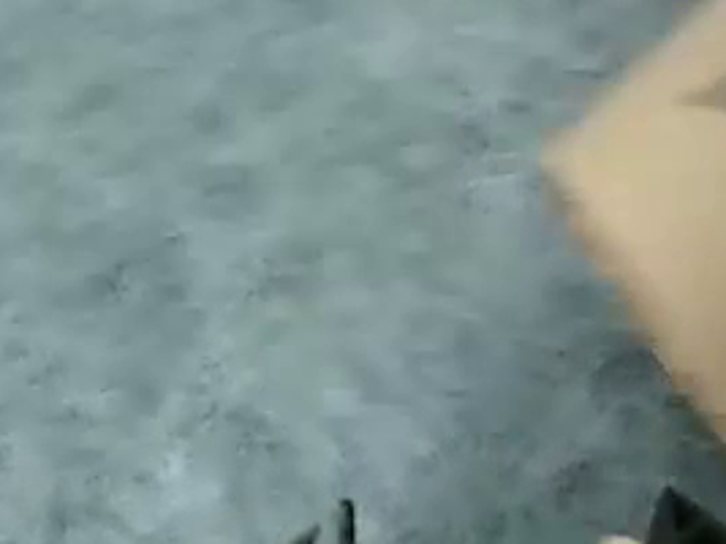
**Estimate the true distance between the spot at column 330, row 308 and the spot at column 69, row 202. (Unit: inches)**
Approximately 1.3 in.

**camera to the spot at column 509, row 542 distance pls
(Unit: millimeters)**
Approximately 152 mm.

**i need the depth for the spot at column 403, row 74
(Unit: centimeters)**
Approximately 15.4 cm.

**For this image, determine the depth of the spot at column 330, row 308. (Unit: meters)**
Approximately 0.153 m.

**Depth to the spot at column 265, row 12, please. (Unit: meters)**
Approximately 0.155 m.

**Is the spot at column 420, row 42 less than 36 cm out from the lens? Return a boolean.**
True

